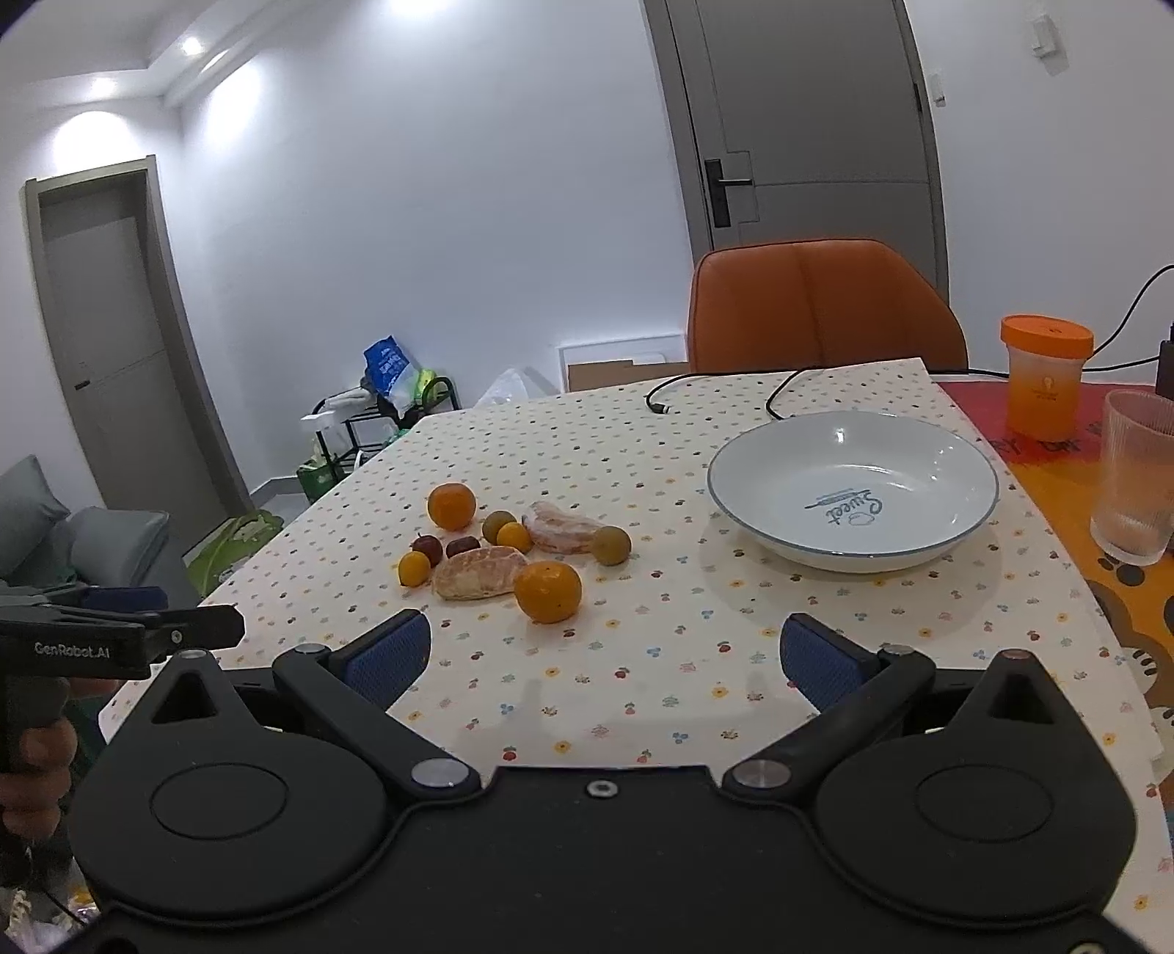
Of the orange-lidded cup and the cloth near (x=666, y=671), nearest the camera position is the cloth.
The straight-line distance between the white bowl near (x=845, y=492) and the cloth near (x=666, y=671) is 0.206 m.
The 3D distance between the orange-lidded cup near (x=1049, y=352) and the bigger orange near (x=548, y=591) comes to 0.468 m.
